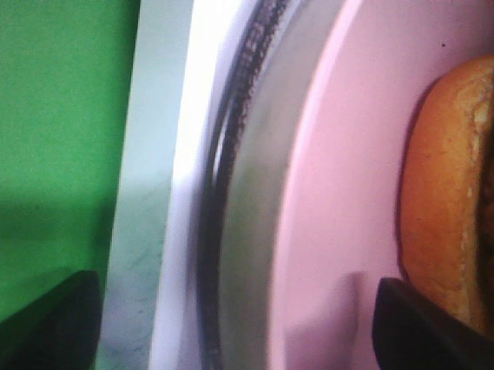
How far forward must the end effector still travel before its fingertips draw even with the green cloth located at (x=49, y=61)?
32 millimeters
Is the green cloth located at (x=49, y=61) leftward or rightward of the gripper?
Left
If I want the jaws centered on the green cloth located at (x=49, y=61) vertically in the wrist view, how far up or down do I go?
Up: 62 millimeters
